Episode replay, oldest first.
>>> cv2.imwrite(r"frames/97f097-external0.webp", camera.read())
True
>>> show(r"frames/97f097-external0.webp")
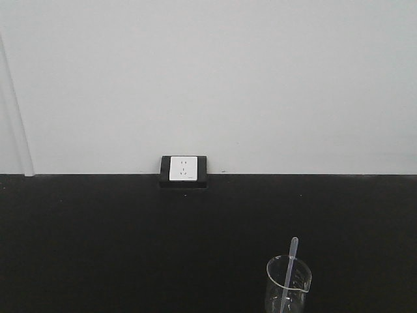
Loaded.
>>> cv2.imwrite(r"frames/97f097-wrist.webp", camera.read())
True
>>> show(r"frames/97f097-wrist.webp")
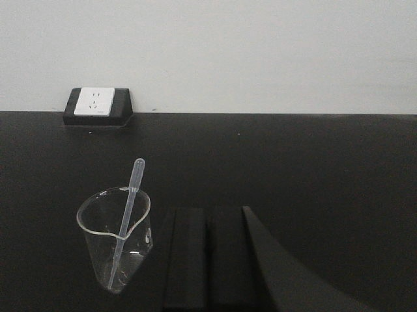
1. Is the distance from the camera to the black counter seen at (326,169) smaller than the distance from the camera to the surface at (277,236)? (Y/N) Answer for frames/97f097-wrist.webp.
N
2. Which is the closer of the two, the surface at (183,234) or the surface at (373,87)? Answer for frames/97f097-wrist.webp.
The surface at (183,234)
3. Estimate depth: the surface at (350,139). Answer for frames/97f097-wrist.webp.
69.8 centimetres
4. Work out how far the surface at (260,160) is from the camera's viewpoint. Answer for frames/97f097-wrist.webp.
62.9 centimetres
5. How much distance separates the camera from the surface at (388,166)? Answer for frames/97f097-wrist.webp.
60.2 centimetres
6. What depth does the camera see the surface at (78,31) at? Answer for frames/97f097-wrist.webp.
77.3 centimetres
